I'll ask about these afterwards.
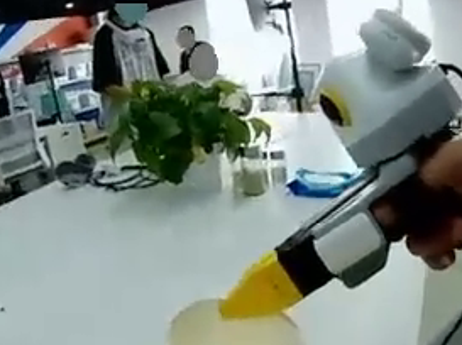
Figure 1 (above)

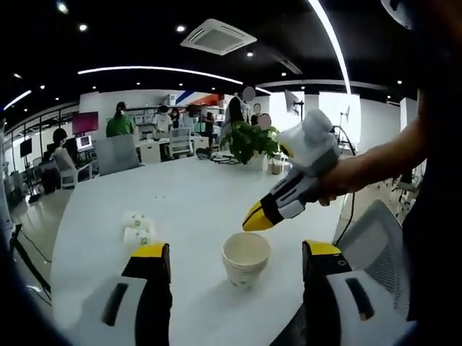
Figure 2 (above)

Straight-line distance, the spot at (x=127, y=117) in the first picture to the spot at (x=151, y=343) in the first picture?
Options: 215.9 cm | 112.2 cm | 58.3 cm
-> 58.3 cm
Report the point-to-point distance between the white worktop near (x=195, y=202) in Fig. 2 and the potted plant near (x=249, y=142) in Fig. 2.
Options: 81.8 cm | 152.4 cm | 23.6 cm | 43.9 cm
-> 43.9 cm
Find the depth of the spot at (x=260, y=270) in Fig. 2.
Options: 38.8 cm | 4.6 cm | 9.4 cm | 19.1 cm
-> 19.1 cm
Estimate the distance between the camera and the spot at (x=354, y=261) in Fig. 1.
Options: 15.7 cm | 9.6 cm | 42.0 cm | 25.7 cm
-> 15.7 cm
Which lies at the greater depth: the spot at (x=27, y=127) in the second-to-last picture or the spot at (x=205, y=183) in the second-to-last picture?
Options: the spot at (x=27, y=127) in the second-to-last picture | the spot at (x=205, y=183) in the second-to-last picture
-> the spot at (x=27, y=127) in the second-to-last picture
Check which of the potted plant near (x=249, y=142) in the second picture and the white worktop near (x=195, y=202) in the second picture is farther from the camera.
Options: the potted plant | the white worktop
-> the potted plant
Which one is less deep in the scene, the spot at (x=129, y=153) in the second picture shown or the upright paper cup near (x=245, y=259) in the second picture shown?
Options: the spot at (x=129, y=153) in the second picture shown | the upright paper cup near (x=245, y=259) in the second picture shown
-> the upright paper cup near (x=245, y=259) in the second picture shown
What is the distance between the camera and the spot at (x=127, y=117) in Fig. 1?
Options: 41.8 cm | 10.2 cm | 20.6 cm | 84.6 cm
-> 84.6 cm
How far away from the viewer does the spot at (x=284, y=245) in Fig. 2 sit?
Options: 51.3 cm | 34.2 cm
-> 34.2 cm
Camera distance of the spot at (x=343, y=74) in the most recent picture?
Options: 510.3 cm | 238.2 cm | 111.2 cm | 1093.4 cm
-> 238.2 cm
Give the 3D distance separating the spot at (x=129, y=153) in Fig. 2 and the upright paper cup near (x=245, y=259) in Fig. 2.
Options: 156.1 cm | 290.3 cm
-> 156.1 cm
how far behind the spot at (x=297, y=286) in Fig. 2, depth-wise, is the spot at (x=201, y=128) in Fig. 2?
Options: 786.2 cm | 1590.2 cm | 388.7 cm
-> 388.7 cm
